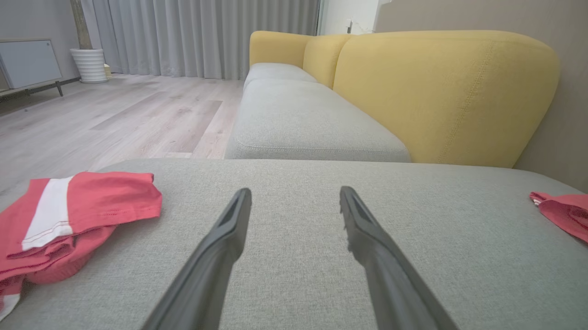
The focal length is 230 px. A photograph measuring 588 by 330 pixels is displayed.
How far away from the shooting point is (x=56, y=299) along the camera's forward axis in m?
0.188

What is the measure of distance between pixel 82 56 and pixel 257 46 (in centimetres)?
199.7

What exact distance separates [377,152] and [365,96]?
54.9 cm

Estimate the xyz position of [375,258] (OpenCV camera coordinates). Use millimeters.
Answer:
(26, 27, 71)

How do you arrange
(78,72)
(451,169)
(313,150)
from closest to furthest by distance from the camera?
(451,169), (313,150), (78,72)

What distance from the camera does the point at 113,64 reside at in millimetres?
3185

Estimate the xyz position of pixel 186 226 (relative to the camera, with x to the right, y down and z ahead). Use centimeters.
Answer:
(-13.2, 6.3, 27.3)

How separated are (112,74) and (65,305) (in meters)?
4.230

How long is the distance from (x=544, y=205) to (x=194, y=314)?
535 mm

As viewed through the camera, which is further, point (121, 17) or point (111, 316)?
point (121, 17)

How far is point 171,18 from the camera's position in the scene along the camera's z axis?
302.8 cm

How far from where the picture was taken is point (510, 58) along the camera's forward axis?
524 mm

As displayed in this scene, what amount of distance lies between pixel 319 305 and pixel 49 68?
114.23 inches

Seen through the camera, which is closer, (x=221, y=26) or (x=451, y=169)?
(x=451, y=169)

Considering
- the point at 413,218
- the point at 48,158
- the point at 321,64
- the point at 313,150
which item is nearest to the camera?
the point at 413,218

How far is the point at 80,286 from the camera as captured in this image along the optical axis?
20.1 cm

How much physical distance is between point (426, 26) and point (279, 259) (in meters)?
1.422

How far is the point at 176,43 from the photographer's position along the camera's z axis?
3187 millimetres

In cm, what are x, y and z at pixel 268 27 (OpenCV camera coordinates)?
(-38.4, -218.6, 325.8)

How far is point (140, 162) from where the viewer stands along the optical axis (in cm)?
43.1

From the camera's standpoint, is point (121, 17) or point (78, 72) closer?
point (78, 72)

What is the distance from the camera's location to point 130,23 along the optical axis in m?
2.987

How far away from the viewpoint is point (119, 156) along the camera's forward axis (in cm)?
115.3
